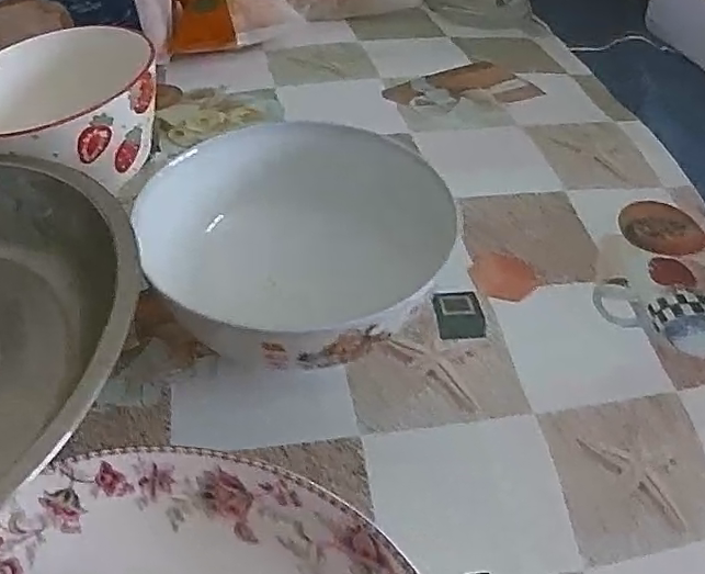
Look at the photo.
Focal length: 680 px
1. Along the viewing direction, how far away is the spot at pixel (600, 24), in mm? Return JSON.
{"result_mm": 495}
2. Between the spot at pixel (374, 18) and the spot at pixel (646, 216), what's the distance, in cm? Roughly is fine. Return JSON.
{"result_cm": 26}
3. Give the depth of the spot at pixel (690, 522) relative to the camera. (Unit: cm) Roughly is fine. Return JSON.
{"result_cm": 21}
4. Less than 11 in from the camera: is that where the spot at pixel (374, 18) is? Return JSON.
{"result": false}
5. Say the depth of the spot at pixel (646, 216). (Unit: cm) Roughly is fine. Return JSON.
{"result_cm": 33}
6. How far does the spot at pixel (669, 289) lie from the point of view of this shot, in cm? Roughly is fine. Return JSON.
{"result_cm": 29}
